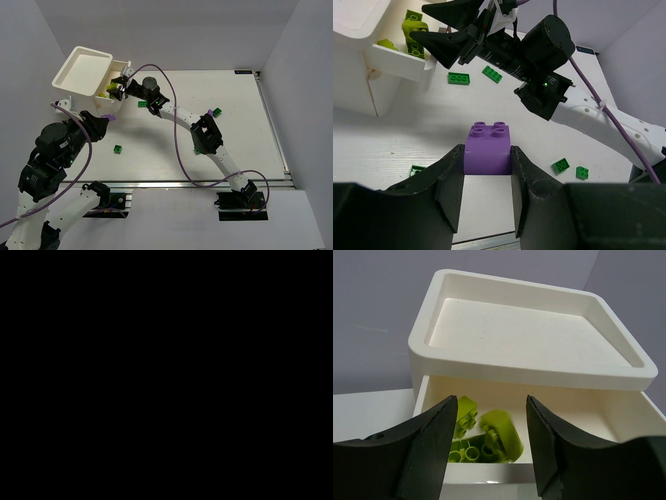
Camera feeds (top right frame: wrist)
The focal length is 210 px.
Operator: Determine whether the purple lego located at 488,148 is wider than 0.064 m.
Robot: no
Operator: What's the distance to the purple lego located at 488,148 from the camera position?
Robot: 0.136 m
